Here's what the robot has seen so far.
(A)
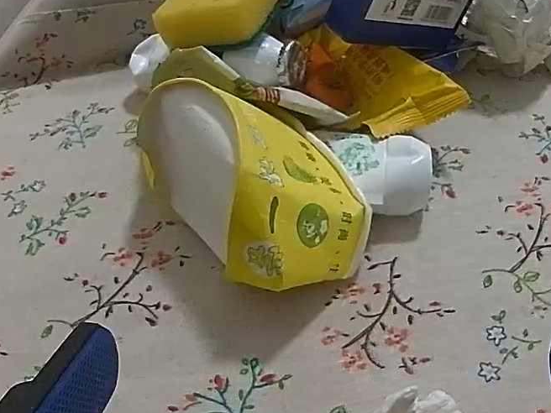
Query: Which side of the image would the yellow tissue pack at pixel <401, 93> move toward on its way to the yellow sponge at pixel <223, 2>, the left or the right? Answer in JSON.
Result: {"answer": "left"}
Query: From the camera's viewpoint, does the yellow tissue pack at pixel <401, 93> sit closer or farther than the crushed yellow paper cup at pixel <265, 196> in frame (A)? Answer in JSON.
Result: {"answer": "farther"}
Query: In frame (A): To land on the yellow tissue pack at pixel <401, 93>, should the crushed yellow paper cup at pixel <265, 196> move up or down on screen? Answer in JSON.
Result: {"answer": "up"}
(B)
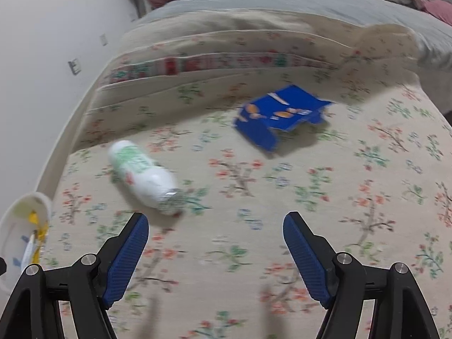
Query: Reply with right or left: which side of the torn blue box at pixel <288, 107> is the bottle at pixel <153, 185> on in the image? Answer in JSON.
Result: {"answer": "left"}
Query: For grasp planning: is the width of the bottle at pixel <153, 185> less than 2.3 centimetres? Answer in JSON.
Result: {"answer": false}
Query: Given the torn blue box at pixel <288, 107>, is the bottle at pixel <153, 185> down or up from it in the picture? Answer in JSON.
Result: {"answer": "down"}
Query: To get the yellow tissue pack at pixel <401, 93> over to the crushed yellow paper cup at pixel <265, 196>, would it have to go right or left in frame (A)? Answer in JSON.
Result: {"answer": "left"}
